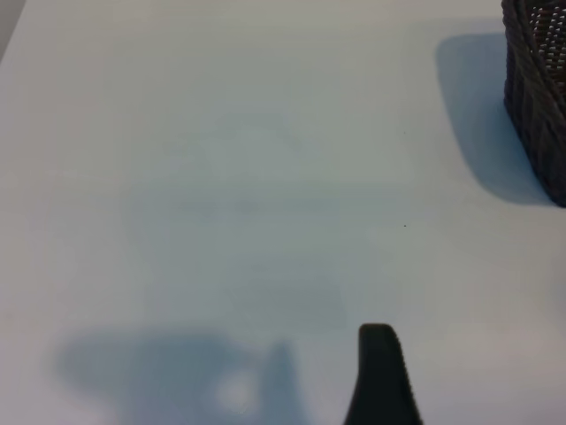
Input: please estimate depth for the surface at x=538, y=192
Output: The surface at x=538, y=192 sits about 42.3 cm away.
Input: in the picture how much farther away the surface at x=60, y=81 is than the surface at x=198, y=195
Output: Around 8.8 cm, I think.
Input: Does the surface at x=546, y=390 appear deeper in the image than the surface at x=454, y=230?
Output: Nope
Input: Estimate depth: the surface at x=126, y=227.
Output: Roughly 39.2 cm.
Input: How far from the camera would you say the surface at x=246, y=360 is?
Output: Roughly 32.4 cm from the viewpoint.
